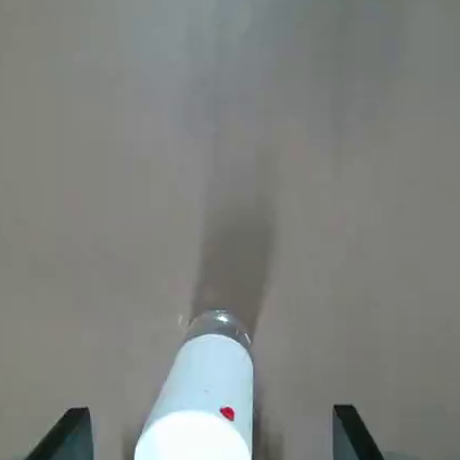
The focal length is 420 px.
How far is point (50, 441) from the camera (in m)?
0.12
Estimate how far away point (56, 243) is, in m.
0.37
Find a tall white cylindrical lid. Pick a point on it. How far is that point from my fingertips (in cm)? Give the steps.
Where the fingertips would meet: pixel (216, 409), depth ≈ 15.6 cm
Tall white cylindrical lid: pixel (192, 456), depth ≈ 20.8 cm
Forward = object depth - fingertip depth = 20.8 - 15.6 = 5.2 cm
Right of the fingertips ≈ -1.5 cm
Down from the fingertips ≈ 4.2 cm
Total distance = √(forward² + right² + down²) = √(5.2² + (-1.5)² + 4.2²) = 6.9 cm
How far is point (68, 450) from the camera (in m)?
0.12
